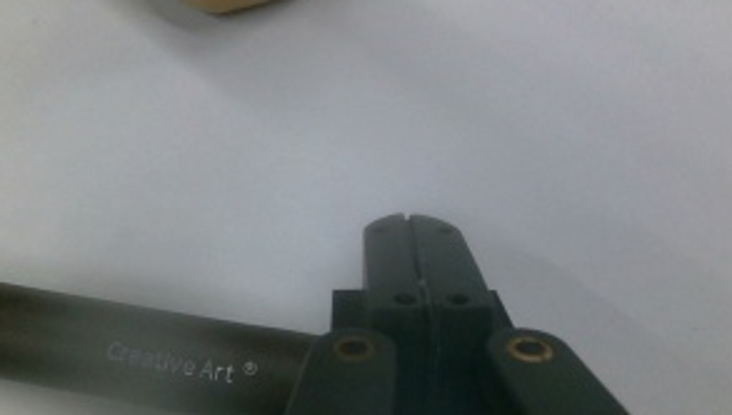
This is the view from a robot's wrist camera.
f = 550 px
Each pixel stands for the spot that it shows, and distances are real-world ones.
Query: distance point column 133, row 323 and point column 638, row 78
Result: It's about 0.136 metres.
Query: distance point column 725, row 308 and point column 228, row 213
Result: It's about 0.114 metres.
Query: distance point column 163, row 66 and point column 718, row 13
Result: It's about 0.157 metres.
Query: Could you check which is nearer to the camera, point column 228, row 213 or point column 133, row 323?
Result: Pretty sure it's point column 133, row 323.
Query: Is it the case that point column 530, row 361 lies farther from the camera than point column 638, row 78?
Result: no
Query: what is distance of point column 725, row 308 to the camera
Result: 0.117 metres or so.
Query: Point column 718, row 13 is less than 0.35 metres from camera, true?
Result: yes
